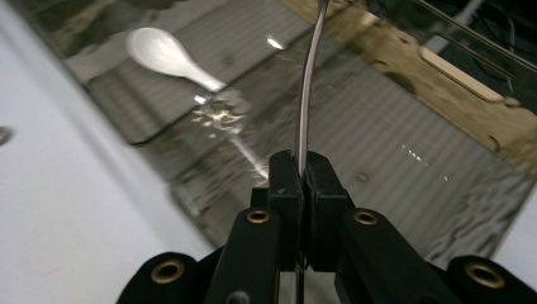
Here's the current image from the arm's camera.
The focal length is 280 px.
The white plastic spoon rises 2.2 cm from the tabletop.
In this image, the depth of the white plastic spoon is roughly 27.6 cm.
